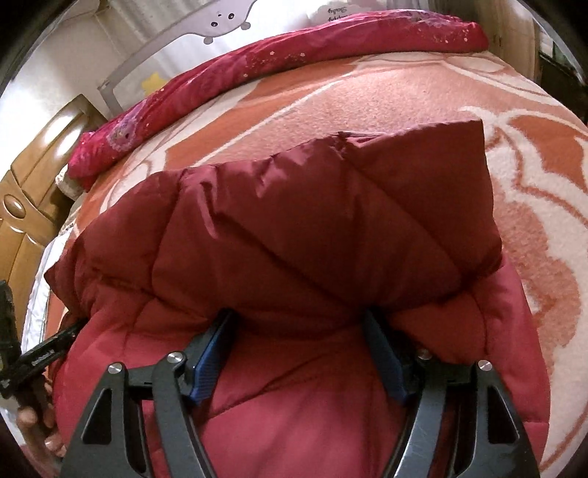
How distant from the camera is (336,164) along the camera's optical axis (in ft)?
0.283

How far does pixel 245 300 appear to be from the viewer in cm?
10.3

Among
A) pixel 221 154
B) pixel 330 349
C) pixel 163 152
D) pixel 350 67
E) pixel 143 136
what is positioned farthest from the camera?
pixel 143 136

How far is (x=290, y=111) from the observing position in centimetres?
30.7

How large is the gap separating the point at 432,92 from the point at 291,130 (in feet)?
0.777

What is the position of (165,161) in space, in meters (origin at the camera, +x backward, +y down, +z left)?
(-0.389, -0.192, 0.280)

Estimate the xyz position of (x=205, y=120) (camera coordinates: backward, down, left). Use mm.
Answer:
(-431, -308, 217)

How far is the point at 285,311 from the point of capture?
104 mm

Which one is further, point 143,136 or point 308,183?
point 143,136

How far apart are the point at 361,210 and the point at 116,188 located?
673 mm

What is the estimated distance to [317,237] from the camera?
3.68 inches

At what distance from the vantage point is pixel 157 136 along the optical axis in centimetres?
55.1

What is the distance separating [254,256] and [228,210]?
0.079ft

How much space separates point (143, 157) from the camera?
0.486 m

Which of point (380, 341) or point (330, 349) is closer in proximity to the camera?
point (380, 341)

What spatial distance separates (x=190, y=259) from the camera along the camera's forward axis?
10.3 centimetres

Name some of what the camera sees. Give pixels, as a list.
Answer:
- rolled crimson quilt [294,55]
- grey bed rail [121,70]
- wooden headboard [26,205]
